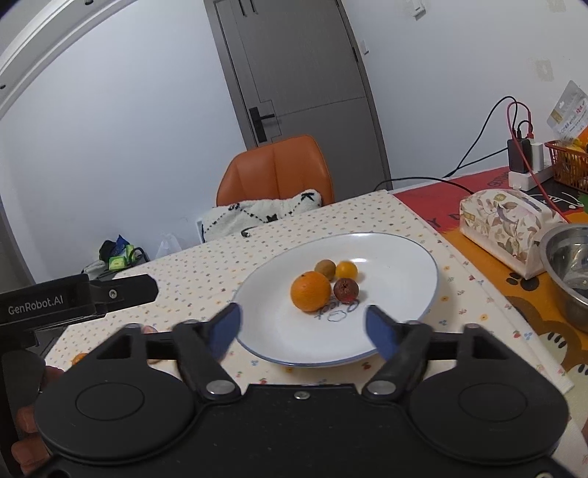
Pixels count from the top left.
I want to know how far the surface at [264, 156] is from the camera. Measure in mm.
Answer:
1020 millimetres.
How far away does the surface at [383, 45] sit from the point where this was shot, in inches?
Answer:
44 inches.
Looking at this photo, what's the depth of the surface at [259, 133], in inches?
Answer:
64 inches.
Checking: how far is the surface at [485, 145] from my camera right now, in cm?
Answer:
75 centimetres.
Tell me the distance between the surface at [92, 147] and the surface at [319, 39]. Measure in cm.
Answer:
176 centimetres.
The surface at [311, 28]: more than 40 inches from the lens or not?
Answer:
Yes.
